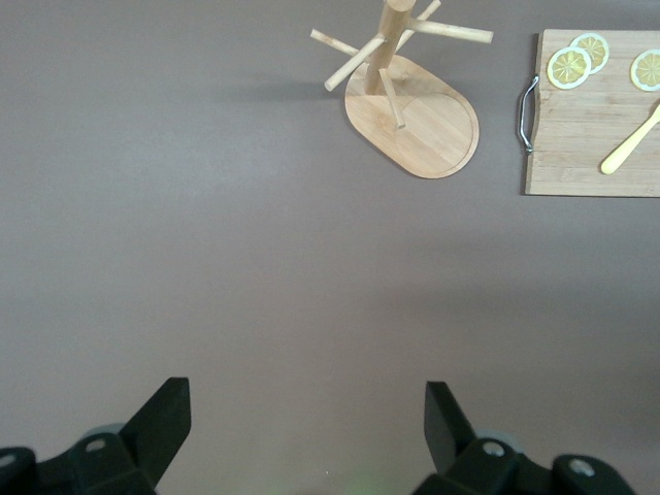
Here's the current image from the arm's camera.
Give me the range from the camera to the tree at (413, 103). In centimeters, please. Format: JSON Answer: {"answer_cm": 59.9}
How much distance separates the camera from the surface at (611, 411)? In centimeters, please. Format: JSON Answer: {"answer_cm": 68.0}
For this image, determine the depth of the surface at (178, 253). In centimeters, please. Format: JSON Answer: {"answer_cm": 64.6}
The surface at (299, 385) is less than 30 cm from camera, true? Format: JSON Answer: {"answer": false}
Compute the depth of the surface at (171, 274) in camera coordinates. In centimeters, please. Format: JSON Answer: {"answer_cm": 65.1}
